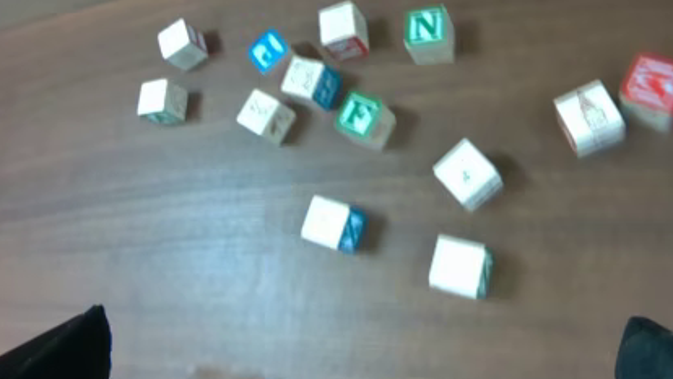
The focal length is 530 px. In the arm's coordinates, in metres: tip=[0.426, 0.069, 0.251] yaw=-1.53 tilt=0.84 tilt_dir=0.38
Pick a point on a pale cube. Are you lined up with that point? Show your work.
Pale cube: pixel (587, 111)
Going straight down, the gripper lands at: (513, 340)
Gap right in the image ~ 0.058 m
Gap up in the image ~ 0.131 m
Image right, in the arm's axes = (cos(yaw), sin(yaw)) = (cos(-1.53), sin(-1.53)) = (0.041, -0.999)
Image up, in the arm's axes = (-sin(yaw), cos(yaw)) = (0.999, 0.041)
Move = gap right * image right + gap up * image up = 0.058 * (0.041, -0.999) + 0.131 * (0.999, 0.041) = (0.133, -0.053) m
Goal = tip + move = (0.426, 0.069) + (0.133, -0.053) = (0.559, 0.016) m
Length of the move = sqrt(0.133**2 + (-0.053)**2) = 0.143 m
Lined up (within 0.02 m)? 0.143 >= 0.02, so no
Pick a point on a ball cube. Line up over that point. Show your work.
Ball cube: pixel (182, 43)
Going straight down, the gripper lands at: (513, 340)
Gap right in the image ~ -0.265 m
Gap up in the image ~ 0.250 m
Image right, in the arm's axes = (cos(yaw), sin(yaw)) = (cos(-1.53), sin(-1.53)) = (0.041, -0.999)
Image up, in the arm's axes = (-sin(yaw), cos(yaw)) = (0.999, 0.041)
Move = gap right * image right + gap up * image up = -0.265 * (0.041, -0.999) + 0.250 * (0.999, 0.041) = (0.239, 0.275) m
Goal = tip + move = (0.426, 0.069) + (0.239, 0.275) = (0.665, 0.344) m
Length of the move = sqrt(0.239**2 + 0.275**2) = 0.364 m
Lined up before moving (within 0.02 m)? 0.364 >= 0.02, so no
